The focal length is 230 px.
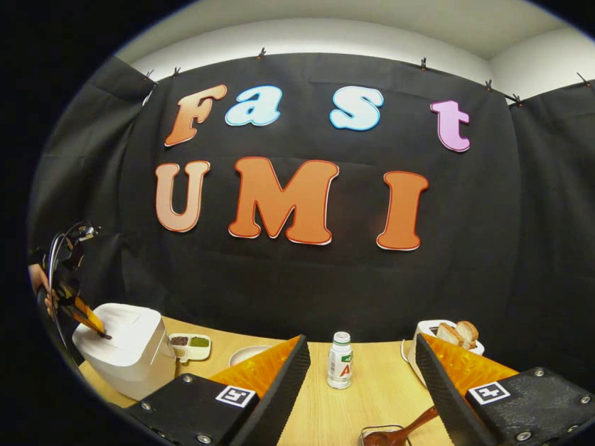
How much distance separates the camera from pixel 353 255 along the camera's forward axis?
731 millimetres

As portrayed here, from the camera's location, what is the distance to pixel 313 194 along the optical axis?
74.8cm

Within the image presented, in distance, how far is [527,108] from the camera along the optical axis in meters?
0.508

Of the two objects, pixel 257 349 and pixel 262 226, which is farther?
pixel 262 226

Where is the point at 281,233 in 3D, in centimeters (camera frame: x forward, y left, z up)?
(76.7, 5.4, -3.9)

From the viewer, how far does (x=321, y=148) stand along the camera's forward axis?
0.750 meters

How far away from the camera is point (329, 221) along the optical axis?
0.744 meters

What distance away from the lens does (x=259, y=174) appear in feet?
2.534

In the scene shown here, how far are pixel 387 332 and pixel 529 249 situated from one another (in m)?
0.689

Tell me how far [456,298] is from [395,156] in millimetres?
662

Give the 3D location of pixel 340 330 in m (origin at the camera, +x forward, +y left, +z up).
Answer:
(0.736, -0.135, -0.446)

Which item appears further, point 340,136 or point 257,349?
point 340,136

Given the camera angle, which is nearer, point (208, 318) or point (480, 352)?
point (480, 352)

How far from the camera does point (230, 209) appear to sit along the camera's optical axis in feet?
2.600

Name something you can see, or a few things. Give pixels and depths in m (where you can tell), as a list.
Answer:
- bottle (340, 360): 0.417 m
- divided dish (189, 344): 0.583 m
- table (329, 431)

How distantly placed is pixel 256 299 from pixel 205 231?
1.094ft

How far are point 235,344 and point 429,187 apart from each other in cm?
92.2

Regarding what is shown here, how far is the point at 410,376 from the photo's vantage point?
1.408ft
